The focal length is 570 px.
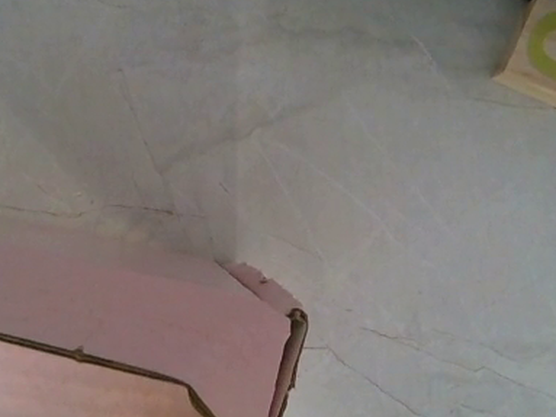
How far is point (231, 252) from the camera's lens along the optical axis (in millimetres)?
224

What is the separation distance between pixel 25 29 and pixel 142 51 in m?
0.047

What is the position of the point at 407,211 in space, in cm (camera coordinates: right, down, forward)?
(5.0, 0.1, 22.5)

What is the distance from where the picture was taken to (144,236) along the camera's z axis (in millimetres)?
224

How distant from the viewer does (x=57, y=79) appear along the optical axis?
22.0cm

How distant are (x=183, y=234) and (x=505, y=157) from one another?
5.01 inches

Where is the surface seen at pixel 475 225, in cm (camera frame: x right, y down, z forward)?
(7.6, 0.7, 22.5)

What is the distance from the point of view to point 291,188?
8.80 inches

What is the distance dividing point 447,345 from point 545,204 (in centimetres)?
6.6

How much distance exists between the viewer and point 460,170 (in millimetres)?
224

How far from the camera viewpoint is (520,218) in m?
0.225

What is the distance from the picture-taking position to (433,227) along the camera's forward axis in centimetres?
22.5

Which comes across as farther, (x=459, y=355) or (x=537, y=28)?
(x=459, y=355)

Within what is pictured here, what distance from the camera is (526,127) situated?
0.223 metres

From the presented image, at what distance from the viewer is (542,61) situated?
0.208 meters

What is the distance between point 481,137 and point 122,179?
13.9cm

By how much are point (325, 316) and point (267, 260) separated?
0.032 meters

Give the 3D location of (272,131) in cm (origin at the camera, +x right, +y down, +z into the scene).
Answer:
(-0.3, -2.9, 22.2)

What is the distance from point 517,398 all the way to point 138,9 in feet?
0.699
